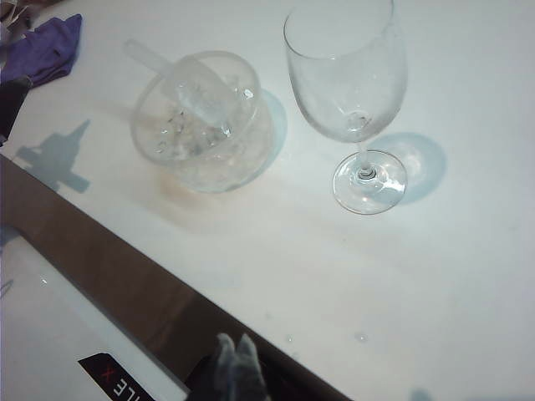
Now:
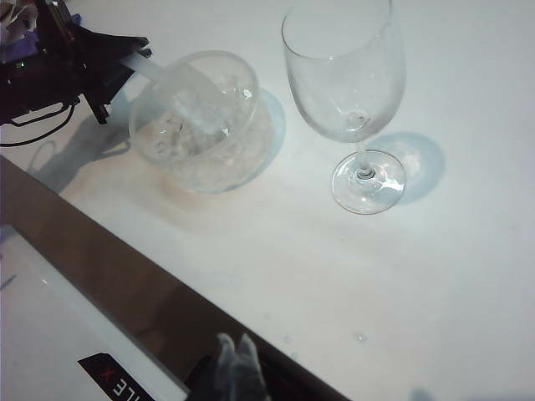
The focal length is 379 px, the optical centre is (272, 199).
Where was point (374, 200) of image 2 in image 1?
[375, 200]
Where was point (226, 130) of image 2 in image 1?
[227, 131]
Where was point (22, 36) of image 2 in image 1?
[23, 36]
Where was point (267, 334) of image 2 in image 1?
[268, 334]
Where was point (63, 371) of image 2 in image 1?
[63, 371]
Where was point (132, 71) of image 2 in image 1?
moved
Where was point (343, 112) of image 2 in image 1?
[344, 112]
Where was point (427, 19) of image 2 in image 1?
[428, 20]
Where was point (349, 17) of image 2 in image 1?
[351, 18]
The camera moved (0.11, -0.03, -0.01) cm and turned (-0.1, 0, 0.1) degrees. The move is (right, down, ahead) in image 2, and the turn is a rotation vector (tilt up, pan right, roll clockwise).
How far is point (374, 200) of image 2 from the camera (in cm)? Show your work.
Same point in image 1: (375, 200)
Lens distortion: small
Without the rotation = (375, 200) rotated by (0.1, 0, -0.1) degrees = (375, 199)
Shift in x = 375 - 374 = 1 px, too small to triangulate
Depth by eye ~ 37.5 cm
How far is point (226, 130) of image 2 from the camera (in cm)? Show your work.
Same point in image 1: (227, 131)
Lens distortion: small
Without the rotation = (227, 131) rotated by (0.1, 0, -0.1) degrees = (227, 130)
Shift in x = 227 - 226 = 1 px, too small to triangulate
Depth by eye ~ 43.8 cm
